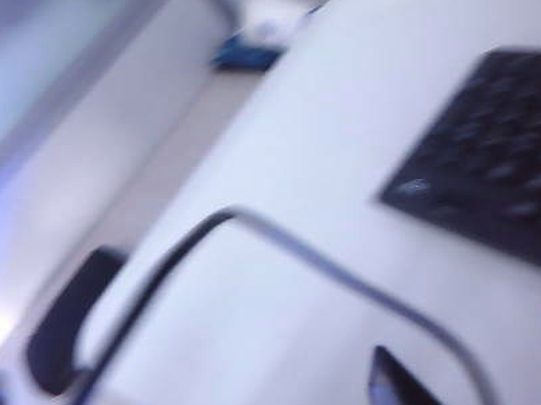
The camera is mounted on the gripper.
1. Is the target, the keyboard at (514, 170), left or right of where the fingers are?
right
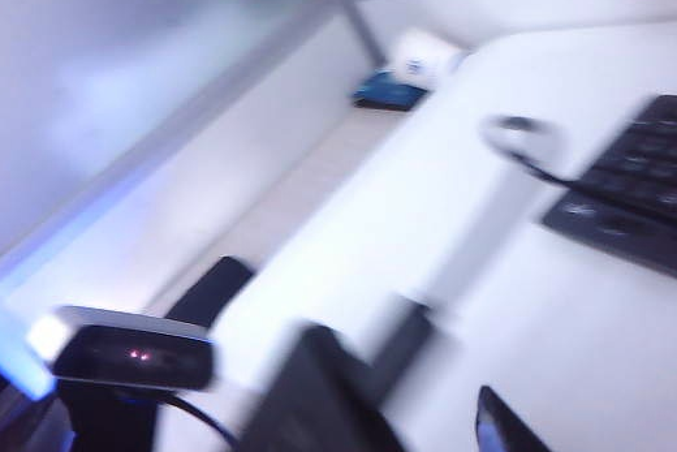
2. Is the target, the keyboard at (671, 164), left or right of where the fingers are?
right
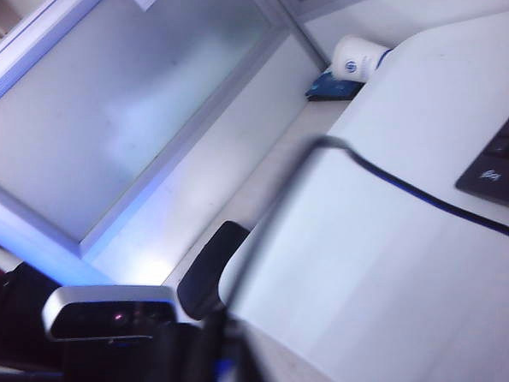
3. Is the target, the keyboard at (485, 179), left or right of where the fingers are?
right
